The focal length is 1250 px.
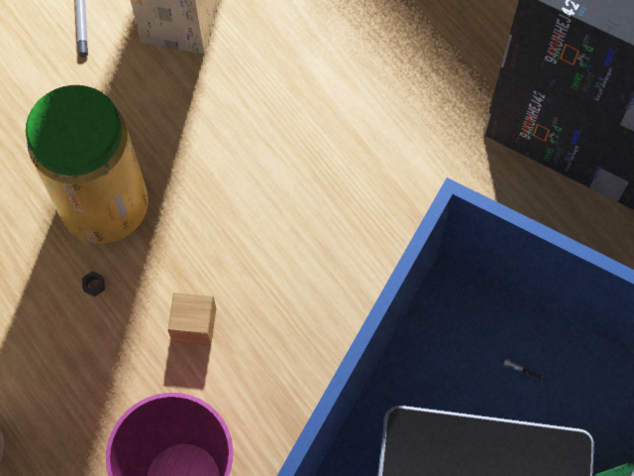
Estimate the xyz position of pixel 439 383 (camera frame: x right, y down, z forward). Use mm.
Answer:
(92, 109, 942)

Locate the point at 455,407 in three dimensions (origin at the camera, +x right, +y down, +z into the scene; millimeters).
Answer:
(103, 126, 935)

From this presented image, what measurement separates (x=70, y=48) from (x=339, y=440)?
1.323 feet

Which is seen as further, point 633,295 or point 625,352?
point 625,352

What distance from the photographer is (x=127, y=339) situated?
3.144 ft

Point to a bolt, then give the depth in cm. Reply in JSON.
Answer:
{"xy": [520, 368], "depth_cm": 93.9}

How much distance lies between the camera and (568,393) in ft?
3.079

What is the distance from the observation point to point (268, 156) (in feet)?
3.332

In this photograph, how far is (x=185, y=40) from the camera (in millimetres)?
1035

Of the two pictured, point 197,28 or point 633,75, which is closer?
point 633,75

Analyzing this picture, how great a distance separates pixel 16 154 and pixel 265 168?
20.4cm

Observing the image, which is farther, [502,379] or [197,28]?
[197,28]

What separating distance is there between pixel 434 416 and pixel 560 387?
123 millimetres

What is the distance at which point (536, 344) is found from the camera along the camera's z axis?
95.3 centimetres

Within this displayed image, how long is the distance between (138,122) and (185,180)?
67 millimetres

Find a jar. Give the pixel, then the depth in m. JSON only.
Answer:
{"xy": [87, 163], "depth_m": 0.859}

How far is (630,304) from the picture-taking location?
87.8cm

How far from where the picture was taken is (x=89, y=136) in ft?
2.842

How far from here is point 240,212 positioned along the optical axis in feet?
3.271
